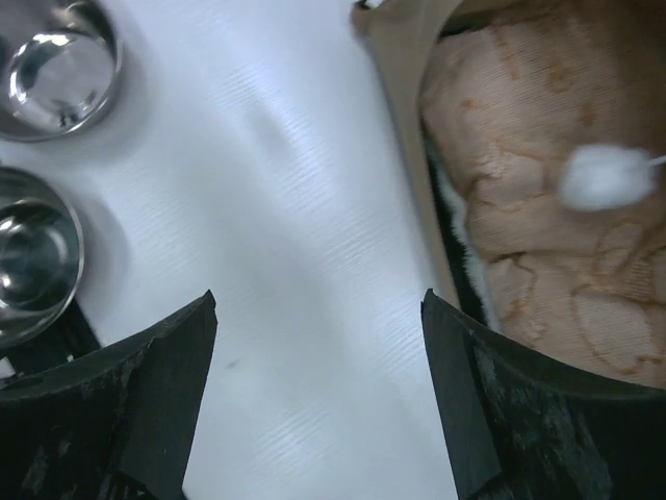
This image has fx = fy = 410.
Q: Could you estimate how far the cushion seen at (541, 209) is from the camera? [centimetres]
A: 26.9
Q: The cushion seen at (541, 209), relative to the gripper: left side or right side?
A: right
